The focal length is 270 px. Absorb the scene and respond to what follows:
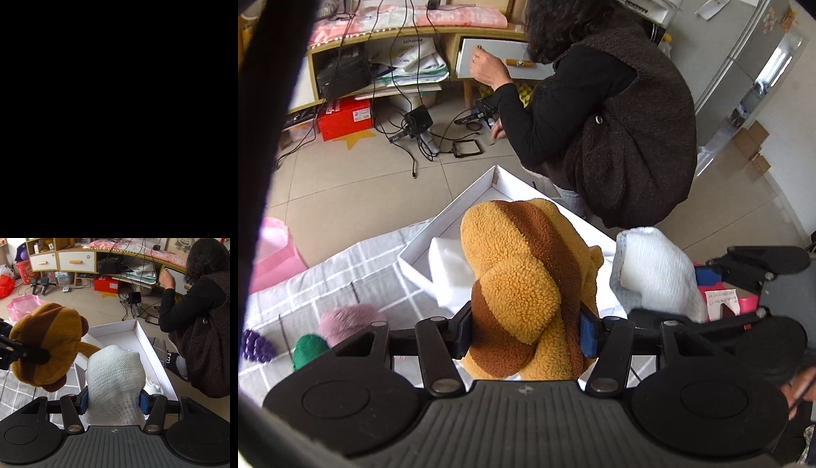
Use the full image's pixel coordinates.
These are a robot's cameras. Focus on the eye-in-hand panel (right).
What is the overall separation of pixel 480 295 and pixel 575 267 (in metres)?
0.046

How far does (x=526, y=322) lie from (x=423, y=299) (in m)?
0.227

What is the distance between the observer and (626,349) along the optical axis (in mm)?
76

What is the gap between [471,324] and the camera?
0.112m

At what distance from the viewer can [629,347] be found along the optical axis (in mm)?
78

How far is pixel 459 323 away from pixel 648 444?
0.085m

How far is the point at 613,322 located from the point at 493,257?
58mm

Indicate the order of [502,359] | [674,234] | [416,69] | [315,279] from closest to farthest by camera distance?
1. [502,359]
2. [315,279]
3. [416,69]
4. [674,234]

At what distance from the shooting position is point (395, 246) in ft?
1.054

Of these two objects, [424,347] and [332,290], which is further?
[332,290]

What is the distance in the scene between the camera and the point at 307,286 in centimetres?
25.6

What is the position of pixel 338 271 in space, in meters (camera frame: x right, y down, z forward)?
(-0.246, 0.039, 0.279)

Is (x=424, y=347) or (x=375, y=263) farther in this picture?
(x=375, y=263)

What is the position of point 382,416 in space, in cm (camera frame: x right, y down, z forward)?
(-3.2, 3.8, 4.2)

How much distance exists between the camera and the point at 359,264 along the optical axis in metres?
0.291

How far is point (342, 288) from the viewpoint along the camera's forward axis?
0.271 meters

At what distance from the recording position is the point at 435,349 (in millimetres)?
77

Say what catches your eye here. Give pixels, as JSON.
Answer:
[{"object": "green plush", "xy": [308, 349]}, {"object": "white box", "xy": [440, 223]}, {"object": "mauve plush", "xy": [347, 319]}, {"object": "purple grape toy", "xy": [256, 347]}]
